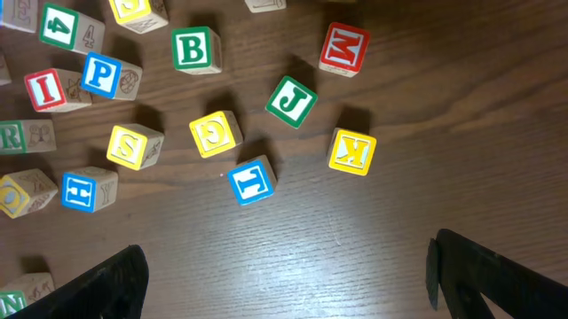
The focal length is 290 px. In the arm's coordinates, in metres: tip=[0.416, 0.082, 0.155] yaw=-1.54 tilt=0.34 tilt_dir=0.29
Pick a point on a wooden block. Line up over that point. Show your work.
Wooden block: pixel (28, 190)
Where the gripper would land: (298, 178)
Gap right in the image ≈ -0.236 m
Gap up in the image ≈ -0.010 m
Image right, in the arm's axes = (cos(yaw), sin(yaw)) = (cos(-1.54), sin(-1.54)) = (0.031, -1.000)
Image up, in the arm's axes = (-sin(yaw), cos(yaw)) = (1.000, 0.031)
Move = gap right × image right + gap up × image up = -0.236 × (0.031, -1.000) + (-0.010) × (1.000, 0.031) = (-0.017, 0.236) m
Target = tip + move = (0.416, 0.082) + (-0.017, 0.236) = (0.399, 0.318) m
Length of the move = √((-0.017)² + 0.236²) = 0.237 m
Lined up to begin with (within 0.02 m)? 0.237 ≥ 0.02, so no
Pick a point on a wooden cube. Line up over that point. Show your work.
Wooden cube: pixel (140, 14)
Where the gripper would land: (298, 178)
Gap right in the image ≈ -0.119 m
Gap up in the image ≈ 0.131 m
Image right, in the arm's axes = (cos(yaw), sin(yaw)) = (cos(-1.54), sin(-1.54)) = (0.031, -1.000)
Image up, in the arm's axes = (-sin(yaw), cos(yaw)) = (1.000, 0.031)
Move = gap right × image right + gap up × image up = -0.119 × (0.031, -1.000) + 0.131 × (1.000, 0.031) = (0.127, 0.123) m
Target = tip + move = (0.416, 0.082) + (0.127, 0.123) = (0.543, 0.205) m
Length of the move = √(0.127² + 0.123²) = 0.177 m
Lined up to begin with (within 0.02 m)? 0.177 ≥ 0.02, so no
